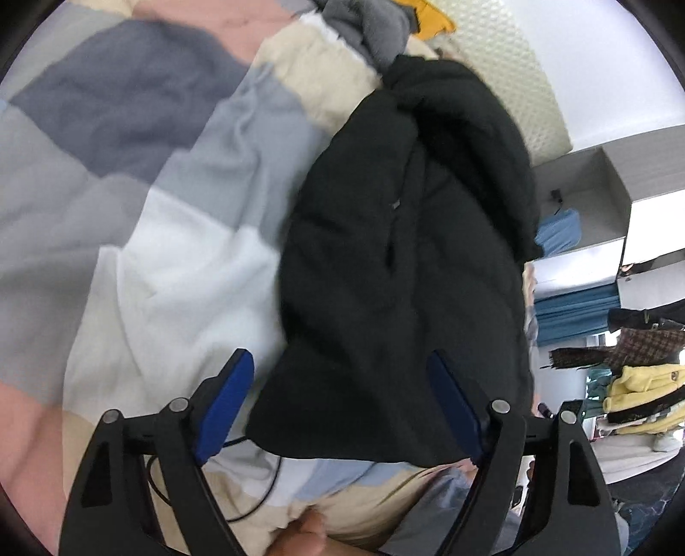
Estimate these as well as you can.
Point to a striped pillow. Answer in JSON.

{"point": null}

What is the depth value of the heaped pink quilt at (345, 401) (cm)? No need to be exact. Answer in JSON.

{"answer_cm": null}

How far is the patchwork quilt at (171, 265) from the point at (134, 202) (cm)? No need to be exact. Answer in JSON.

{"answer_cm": 4}

